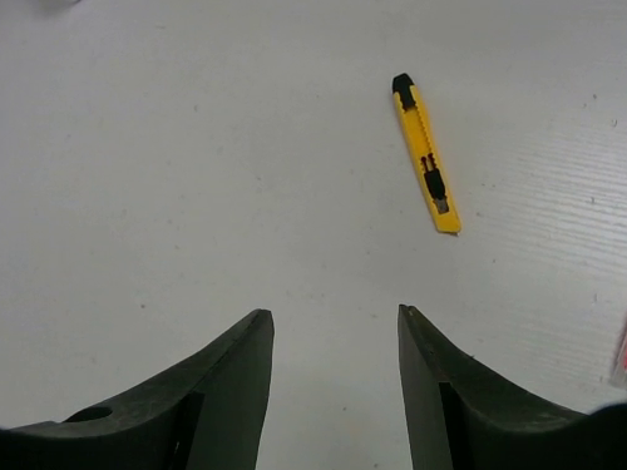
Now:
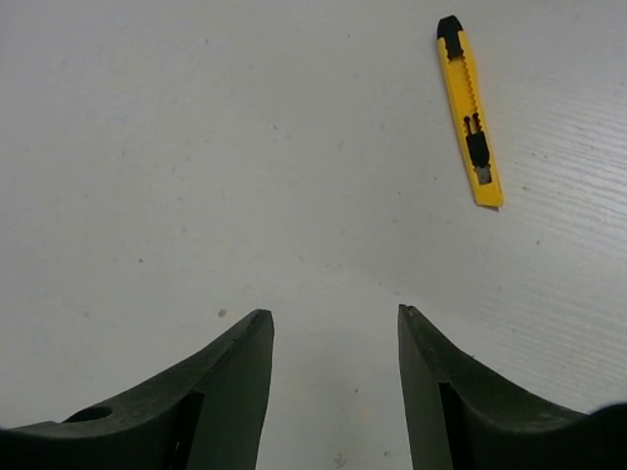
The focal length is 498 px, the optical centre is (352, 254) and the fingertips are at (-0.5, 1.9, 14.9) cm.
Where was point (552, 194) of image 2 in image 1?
[502, 218]
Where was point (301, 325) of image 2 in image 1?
[291, 354]
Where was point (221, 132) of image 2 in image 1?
[211, 185]
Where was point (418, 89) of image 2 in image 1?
[380, 137]
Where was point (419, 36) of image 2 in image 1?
[377, 93]
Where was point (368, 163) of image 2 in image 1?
[341, 203]
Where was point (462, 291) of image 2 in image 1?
[432, 309]
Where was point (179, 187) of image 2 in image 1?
[176, 236]
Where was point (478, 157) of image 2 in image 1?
[435, 190]
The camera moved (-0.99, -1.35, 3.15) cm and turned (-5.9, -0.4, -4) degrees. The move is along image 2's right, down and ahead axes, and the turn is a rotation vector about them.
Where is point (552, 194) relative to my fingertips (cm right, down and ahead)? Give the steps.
Same point in image 1: (502, 218)
Lens distortion: small
Corrected for the turn = (502, 218) rotated by (5.9, 0.4, 4) degrees = (512, 177)
Shift in x = 512 - 552 = -40 px
Pixels from centre = 512 - 352 = 160 px
Depth = (focal length · move right - pixels from centre · move ahead) / shift = (498 · (-0.99) - 160 · 3.15) / (-40) = (-493.02 - 504) / (-40) = -997.02 / (-40) = 24.9 cm
Right of the camera = (x - centre x) · depth / focal length = (552 - 352) · 24.9 / 498 = 10.0 cm
Down from the camera = (y - centre y) · depth / focal length = (194 - 254) · 24.9 / 498 = -3.0 cm
From the fingertips = (right, down, depth) - fingertips = (10.0, -3.0, 24.9) - (-0.5, 1.9, 14.9) = (10.5, -4.9, 10.0) cm
If I closed now, would that point be between the fingertips? no
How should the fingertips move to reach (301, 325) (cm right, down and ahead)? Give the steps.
Same point in image 1: (291, 354)
Lens distortion: small
Corrected for the turn = (291, 354) rotated by (5.9, 0.4, 4) degrees = (290, 297)
Shift in y = 297 - 325 = -28 px
Pixels from centre = 297 - 254 = 43 px
Depth = (focal length · move down - pixels from centre · move ahead) / shift = (498 · (-1.35) - 43 · 3.15) / (-28) = (-672.3 - 135.45) / (-28) = -807.75 / (-28) = 28.8 cm
Right of the camera = (x - centre x) · depth / focal length = (301 - 352) · 28.8 / 498 = -2.9 cm
Down from the camera = (y - centre y) · depth / focal length = (325 - 254) · 28.8 / 498 = 4.1 cm
From the fingertips = (right, down, depth) - fingertips = (-2.9, 4.1, 28.8) - (-0.5, 1.9, 14.9) = (-2.4, 2.2, 13.9) cm
If I closed now, would that point be between the fingertips? no
